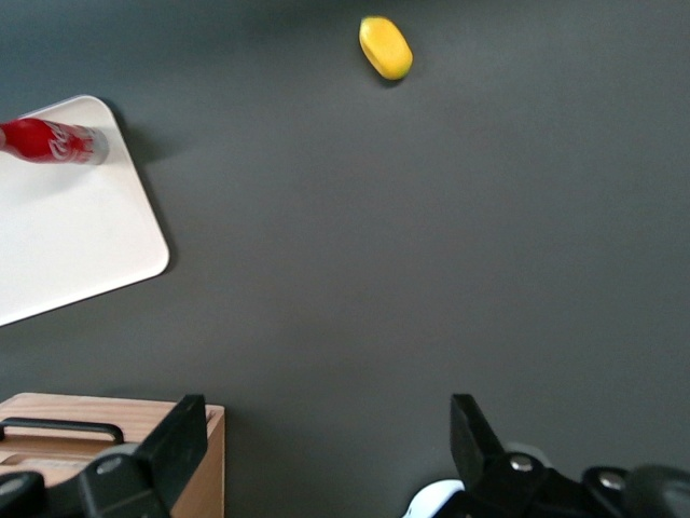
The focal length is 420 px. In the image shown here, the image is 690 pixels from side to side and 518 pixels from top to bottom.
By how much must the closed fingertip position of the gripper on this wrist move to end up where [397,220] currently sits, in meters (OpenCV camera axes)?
(0.079, -0.110, 0.450)

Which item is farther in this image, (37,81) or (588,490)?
(37,81)

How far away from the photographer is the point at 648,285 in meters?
0.62

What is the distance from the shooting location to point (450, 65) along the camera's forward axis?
1.850 feet

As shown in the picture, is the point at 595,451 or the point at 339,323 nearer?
the point at 339,323

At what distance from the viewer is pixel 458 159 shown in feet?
1.93

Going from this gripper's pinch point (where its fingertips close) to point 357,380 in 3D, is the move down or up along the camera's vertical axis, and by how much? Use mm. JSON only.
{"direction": "down", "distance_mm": 136}

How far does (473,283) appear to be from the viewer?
0.62 m

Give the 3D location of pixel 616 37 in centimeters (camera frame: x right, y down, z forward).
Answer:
(36.0, -30.1, 55.6)

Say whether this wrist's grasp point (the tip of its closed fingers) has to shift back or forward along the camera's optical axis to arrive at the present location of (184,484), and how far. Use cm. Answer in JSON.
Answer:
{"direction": "back", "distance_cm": 3.1}

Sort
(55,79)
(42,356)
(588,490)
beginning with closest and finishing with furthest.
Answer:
1. (588,490)
2. (55,79)
3. (42,356)

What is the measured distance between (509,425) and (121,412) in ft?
1.98

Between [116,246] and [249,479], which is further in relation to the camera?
[249,479]

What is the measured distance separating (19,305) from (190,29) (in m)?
0.48

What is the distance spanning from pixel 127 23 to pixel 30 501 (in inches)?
25.09

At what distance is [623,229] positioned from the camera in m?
0.61

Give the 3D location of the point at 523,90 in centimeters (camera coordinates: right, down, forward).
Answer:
(24.0, -23.4, 57.0)

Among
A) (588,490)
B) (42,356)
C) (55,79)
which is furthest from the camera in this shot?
(42,356)

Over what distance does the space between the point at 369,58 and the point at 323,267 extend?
291 millimetres

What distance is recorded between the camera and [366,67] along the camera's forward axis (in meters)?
0.56

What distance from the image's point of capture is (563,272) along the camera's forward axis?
0.62 metres

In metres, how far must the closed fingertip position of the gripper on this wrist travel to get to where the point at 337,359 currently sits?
0.50

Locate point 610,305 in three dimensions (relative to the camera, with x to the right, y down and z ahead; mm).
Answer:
(398, 71, 629)

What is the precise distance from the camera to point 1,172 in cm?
58.5

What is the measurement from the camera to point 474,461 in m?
0.11

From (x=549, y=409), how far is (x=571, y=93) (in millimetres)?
479

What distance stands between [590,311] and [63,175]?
2.635 ft
